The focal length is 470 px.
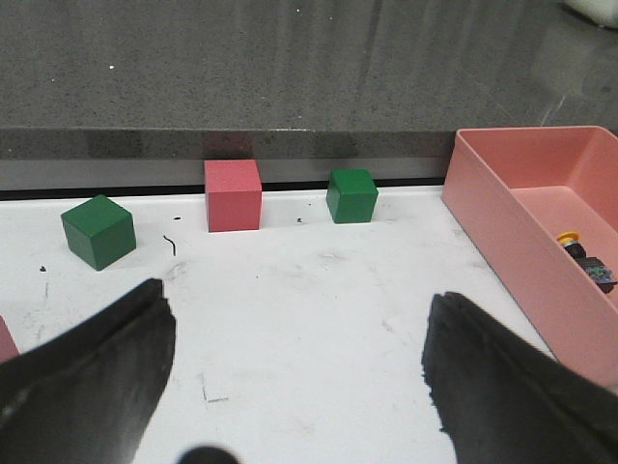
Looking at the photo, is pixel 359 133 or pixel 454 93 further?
pixel 454 93

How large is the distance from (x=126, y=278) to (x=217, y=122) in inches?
8.03

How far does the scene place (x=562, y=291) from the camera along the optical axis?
1.495ft

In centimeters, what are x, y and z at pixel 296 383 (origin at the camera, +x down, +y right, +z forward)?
(15.3, -1.1, 42.0)

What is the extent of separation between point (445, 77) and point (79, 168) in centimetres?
54.4

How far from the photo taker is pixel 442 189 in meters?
0.651

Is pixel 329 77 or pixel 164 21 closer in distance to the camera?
pixel 329 77

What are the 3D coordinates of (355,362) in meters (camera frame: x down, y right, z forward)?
(0.142, 0.043, 0.445)

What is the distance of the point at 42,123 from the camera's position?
507 millimetres

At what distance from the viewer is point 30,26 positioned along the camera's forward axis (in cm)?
68.4

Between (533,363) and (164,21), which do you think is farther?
(164,21)

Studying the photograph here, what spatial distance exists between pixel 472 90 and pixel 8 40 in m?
0.661

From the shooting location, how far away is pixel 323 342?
45.6cm

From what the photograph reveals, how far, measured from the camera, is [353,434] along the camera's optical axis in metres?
0.392

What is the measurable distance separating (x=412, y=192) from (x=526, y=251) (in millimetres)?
196

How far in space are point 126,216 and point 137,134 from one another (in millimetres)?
101

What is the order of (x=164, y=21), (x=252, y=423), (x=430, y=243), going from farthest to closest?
(x=164, y=21), (x=430, y=243), (x=252, y=423)

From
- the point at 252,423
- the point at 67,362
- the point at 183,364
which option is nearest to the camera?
the point at 67,362

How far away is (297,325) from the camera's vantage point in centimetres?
46.8

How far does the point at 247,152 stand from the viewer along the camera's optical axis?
0.575 meters

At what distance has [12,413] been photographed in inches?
2.37

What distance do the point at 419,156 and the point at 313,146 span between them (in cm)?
15.2

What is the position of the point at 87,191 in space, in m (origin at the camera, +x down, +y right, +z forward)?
(-0.022, -0.266, 0.571)
